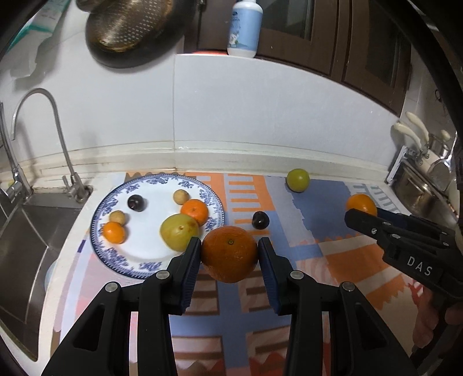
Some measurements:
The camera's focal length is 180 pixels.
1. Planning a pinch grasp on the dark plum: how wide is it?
2.8 centimeters.
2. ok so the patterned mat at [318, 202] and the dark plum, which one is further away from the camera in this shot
The patterned mat.
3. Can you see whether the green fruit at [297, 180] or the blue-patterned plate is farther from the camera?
The green fruit.
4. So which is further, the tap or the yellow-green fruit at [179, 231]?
The tap.
